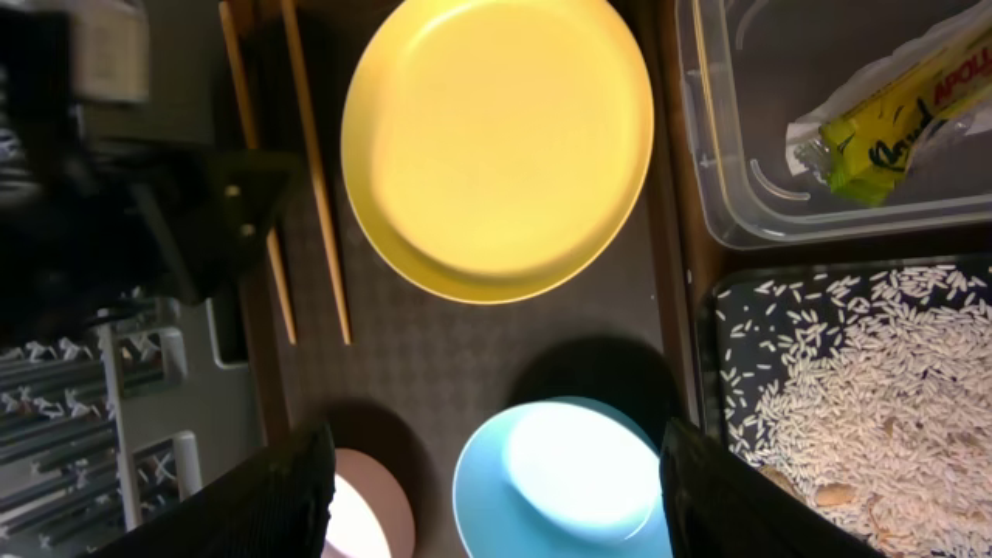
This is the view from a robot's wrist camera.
Input: how much do we shift the wrist sideways to center the fingers on the blue bowl located at (555, 490)
Round it.
Output: 4cm to the right
Input: How far away along the pointing direction is the blue bowl located at (555, 490) from the gripper fingertips? Round it.
Output: about 15cm
Input: How far ahead of the fingertips, along the approach axis, is the yellow plate located at (498, 126)? Round it.
Output: about 23cm
